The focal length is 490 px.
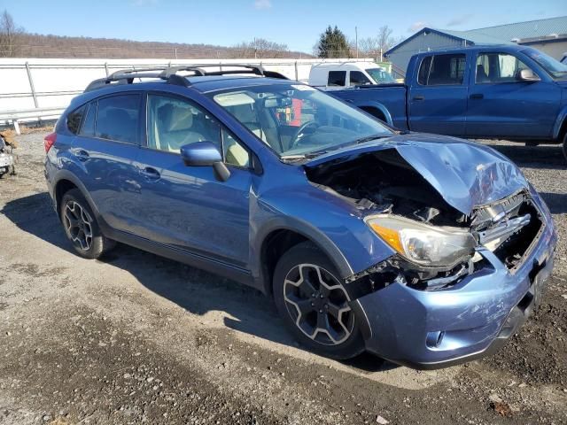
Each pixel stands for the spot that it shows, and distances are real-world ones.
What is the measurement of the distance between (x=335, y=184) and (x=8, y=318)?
2.88 metres

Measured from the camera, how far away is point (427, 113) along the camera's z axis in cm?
895

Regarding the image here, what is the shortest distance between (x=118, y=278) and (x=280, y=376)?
7.49 feet

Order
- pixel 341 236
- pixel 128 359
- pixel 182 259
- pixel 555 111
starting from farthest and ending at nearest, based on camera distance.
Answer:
pixel 555 111
pixel 182 259
pixel 128 359
pixel 341 236

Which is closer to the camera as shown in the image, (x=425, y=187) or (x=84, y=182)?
(x=425, y=187)

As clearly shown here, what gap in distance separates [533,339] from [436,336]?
3.46 feet

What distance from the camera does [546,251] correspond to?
318 centimetres

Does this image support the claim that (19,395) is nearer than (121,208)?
Yes

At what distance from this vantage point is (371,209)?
9.39 ft

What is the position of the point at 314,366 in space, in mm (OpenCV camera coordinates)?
(201, 980, 3119)

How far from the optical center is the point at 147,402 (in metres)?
2.87

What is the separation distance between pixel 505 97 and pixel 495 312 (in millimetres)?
6589

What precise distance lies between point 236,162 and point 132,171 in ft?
3.81

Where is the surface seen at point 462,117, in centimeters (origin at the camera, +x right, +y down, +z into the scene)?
(316, -168, 862)

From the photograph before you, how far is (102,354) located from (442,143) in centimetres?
278

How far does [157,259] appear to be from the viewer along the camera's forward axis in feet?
16.6

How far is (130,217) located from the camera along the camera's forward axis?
4371mm

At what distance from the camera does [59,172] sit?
507 cm

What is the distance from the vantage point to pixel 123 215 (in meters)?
4.45

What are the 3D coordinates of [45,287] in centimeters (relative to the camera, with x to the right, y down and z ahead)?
(-221, 70, 455)

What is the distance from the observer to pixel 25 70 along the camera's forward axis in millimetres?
19875

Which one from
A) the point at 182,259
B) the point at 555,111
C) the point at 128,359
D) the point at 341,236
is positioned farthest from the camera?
the point at 555,111
